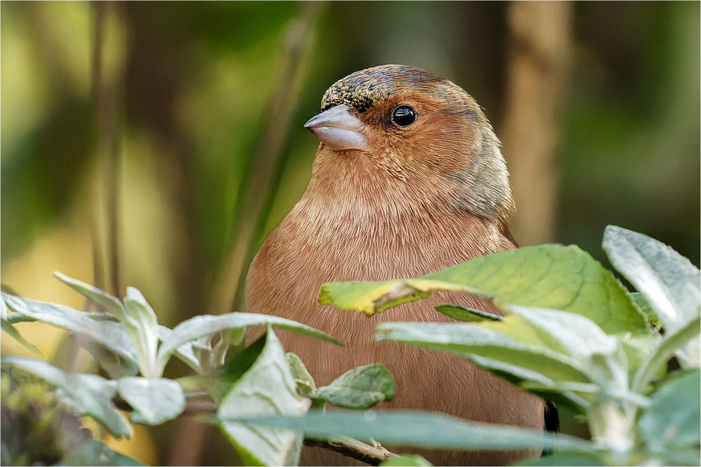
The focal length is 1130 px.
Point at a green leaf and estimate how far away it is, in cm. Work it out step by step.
Position in the image: (423, 430)
Edges: (249, 419), (591, 444)
Size in the image = √((591 − 249)² + (444 − 419)²) = 343 px
Physical size ≈ 5.4 cm
Distance = focal length × physical size ÷ size in the image = 1130 × 5.4 ÷ 343 = 17.8 cm
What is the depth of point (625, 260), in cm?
21.0
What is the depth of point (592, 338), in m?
0.193
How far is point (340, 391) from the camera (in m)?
0.210
